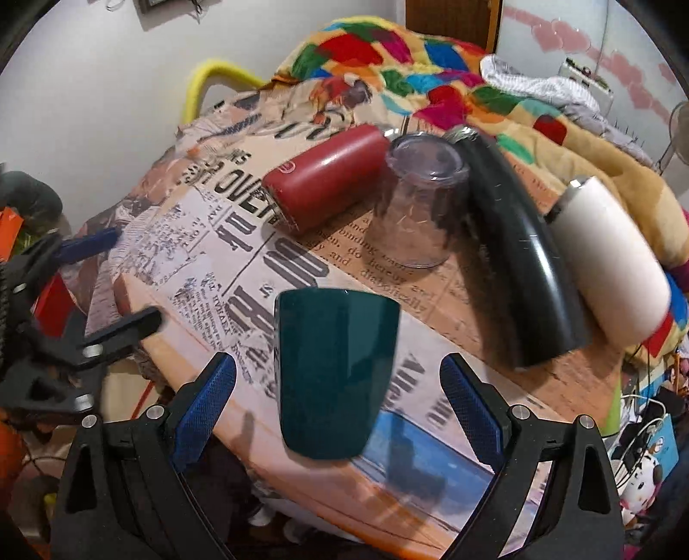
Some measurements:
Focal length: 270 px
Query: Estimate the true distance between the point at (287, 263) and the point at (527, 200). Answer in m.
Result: ~0.196 metres
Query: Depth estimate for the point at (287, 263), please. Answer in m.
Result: ~0.220 metres
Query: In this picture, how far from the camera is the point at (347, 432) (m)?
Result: ~0.133 metres
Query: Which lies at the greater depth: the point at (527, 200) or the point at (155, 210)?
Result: the point at (155, 210)
